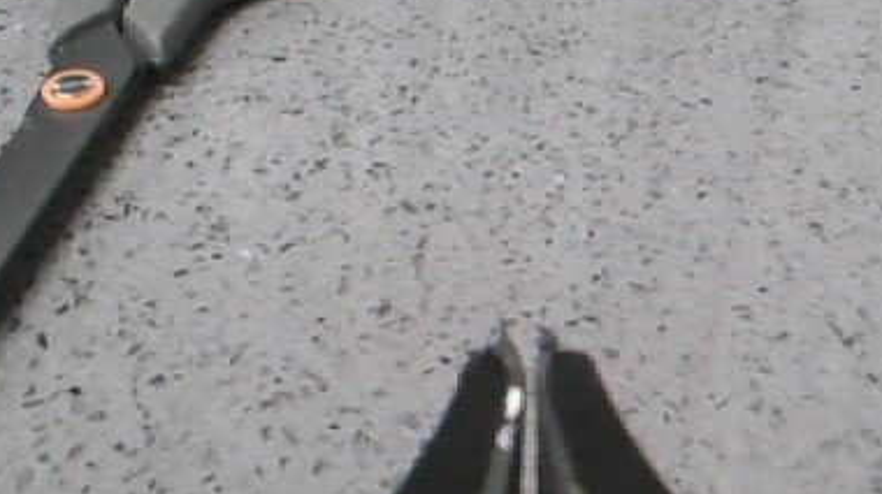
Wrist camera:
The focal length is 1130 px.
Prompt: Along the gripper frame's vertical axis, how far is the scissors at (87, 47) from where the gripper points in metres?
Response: Up 0.015 meters.

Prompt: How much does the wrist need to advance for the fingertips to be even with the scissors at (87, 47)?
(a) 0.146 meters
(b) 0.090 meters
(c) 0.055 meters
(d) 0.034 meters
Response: (b)

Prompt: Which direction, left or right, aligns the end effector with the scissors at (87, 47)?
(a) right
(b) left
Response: (b)

